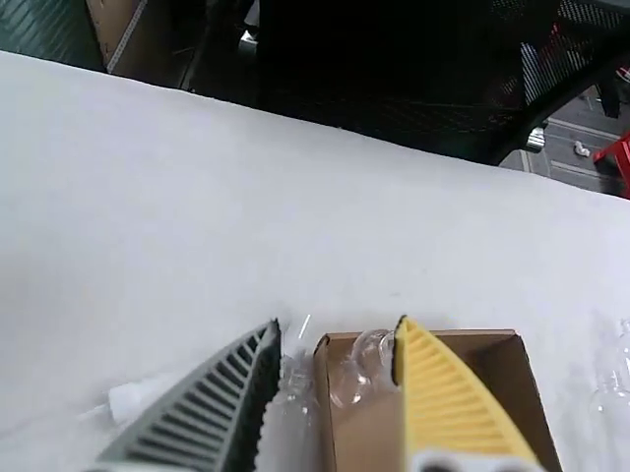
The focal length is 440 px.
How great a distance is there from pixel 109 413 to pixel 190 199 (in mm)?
177

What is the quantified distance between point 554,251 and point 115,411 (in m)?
0.398

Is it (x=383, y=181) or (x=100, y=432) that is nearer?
(x=100, y=432)

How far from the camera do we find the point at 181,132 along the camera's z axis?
416 mm

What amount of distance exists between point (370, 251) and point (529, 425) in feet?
0.581

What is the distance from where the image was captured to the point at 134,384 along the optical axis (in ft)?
1.031

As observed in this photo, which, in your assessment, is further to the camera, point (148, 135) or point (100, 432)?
point (148, 135)

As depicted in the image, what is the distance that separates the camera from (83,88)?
1.382ft

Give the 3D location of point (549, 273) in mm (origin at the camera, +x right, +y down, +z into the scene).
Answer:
(216, 33, 412)

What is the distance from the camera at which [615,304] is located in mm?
408

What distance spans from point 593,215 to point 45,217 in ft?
1.657

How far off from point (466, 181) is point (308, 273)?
194mm

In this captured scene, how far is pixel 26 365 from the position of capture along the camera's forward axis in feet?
1.016

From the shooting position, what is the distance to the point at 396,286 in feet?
1.250

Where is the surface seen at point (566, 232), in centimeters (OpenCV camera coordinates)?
(24.5, -0.5, 43.6)

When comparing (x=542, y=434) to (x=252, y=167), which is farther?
(x=252, y=167)

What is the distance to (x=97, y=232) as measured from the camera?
0.360m

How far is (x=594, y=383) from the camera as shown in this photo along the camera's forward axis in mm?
371

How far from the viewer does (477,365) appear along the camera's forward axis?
1.207 ft

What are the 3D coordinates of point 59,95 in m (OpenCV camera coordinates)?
(-0.238, -0.132, 0.413)

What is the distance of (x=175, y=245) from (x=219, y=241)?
0.114ft
